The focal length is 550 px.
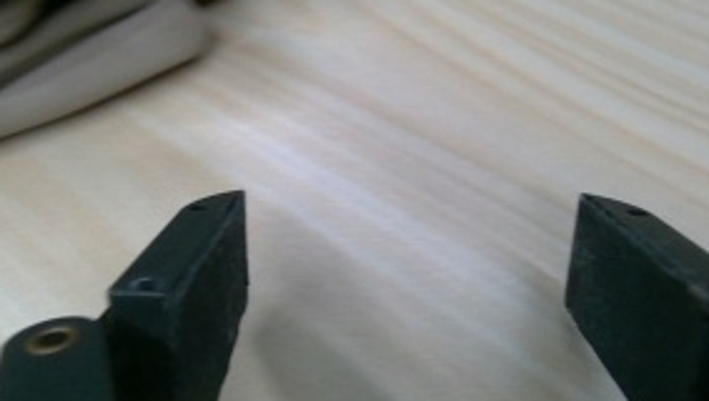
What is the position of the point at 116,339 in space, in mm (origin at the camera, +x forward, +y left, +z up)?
(64, 28, -16)

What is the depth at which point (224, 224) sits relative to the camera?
0.081 meters

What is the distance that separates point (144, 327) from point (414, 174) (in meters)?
0.077

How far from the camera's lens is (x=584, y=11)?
148mm

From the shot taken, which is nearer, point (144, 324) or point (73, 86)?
point (144, 324)

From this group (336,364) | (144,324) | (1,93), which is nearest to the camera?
(144,324)

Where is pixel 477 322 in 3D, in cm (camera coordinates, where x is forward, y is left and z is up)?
(11.1, -2.5, -2.5)

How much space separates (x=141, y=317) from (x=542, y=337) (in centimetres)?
7.9

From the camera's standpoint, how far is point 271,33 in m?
0.149

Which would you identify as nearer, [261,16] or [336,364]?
[336,364]

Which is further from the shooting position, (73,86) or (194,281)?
(73,86)

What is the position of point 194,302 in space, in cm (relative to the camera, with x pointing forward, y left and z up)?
(6.8, 2.0, -1.3)

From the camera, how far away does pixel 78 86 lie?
13.8 cm

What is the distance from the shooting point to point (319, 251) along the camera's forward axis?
12.0 centimetres

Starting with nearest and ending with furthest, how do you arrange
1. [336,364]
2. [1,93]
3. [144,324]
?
[144,324]
[336,364]
[1,93]

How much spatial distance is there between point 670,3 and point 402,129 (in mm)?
85

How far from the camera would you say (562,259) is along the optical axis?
0.117m

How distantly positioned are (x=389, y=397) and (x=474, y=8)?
0.345 ft

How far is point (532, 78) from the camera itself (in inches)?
5.44

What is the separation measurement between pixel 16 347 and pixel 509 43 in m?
0.129

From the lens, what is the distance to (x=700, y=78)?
136 mm

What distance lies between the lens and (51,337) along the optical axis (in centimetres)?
6.3
